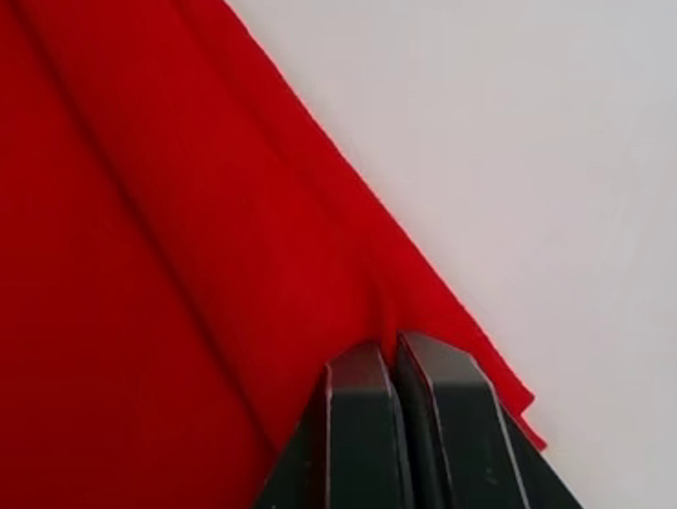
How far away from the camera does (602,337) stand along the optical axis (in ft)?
0.382

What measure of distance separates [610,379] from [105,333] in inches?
3.05

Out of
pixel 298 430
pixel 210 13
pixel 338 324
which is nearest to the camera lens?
pixel 298 430

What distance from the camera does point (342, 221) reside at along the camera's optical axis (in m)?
0.115

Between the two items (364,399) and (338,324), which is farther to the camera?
(338,324)

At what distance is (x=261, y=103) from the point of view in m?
0.131

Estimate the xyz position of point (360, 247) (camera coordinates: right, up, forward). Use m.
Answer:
(0.004, 0.001, 0.112)

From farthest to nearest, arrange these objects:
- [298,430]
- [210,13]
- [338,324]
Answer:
[210,13]
[338,324]
[298,430]

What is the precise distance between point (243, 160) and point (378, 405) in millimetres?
61

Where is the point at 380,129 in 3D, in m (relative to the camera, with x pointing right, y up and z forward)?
(0.008, 0.023, 0.134)

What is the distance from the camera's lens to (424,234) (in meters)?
0.124

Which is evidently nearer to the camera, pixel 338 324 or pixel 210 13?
pixel 338 324

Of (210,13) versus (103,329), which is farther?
(210,13)

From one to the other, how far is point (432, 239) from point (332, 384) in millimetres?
55

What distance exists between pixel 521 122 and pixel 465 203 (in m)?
0.024

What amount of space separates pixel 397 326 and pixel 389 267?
11 millimetres

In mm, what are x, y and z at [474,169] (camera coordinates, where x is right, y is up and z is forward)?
(25, 15, 131)

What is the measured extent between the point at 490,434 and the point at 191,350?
0.051 meters

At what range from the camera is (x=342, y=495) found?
0.061m

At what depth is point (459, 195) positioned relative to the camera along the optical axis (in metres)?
0.128

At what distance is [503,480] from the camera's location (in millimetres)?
62

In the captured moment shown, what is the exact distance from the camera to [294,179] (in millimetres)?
120

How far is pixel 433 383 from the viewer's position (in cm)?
7.2
